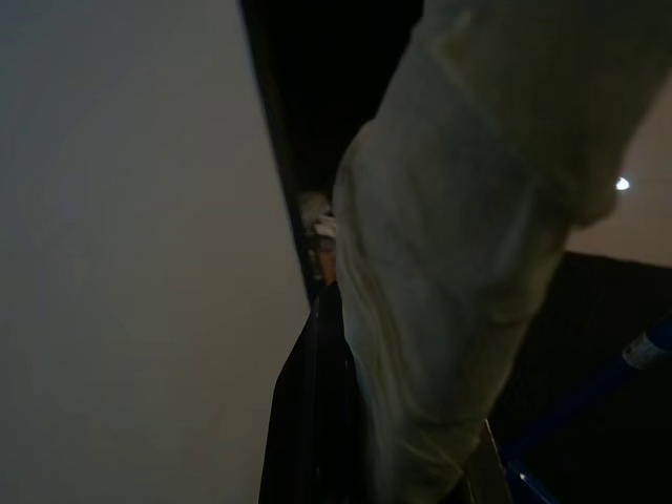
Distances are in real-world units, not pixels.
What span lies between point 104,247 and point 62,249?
0.110ft

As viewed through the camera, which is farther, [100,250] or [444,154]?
[100,250]

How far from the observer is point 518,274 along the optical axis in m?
0.052

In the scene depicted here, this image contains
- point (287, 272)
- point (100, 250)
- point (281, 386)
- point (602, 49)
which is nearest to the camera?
point (602, 49)

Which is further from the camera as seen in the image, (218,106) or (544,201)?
(218,106)

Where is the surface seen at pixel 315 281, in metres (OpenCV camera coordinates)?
(-0.039, 0.051, 0.694)

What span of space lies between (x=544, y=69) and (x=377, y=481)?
2.43 inches

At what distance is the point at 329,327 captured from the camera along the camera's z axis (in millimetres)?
80

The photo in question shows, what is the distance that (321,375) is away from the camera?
0.072m

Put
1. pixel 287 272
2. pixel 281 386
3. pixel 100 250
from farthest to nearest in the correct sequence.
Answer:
pixel 287 272
pixel 100 250
pixel 281 386

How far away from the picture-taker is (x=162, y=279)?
39.5 cm

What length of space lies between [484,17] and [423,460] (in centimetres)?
6.0

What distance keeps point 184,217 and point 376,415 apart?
14.95 inches

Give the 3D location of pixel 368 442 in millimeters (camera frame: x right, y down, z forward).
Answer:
(4, 30, 67)

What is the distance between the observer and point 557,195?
0.050 m

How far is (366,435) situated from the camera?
0.067 meters

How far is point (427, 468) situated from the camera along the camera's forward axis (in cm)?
6.3

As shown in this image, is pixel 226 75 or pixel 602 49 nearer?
pixel 602 49

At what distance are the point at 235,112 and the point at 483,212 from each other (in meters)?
0.438

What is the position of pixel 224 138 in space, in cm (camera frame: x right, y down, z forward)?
(-11.9, -11.5, 43.8)

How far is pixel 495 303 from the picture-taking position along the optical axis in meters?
0.054

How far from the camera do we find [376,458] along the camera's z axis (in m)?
0.065
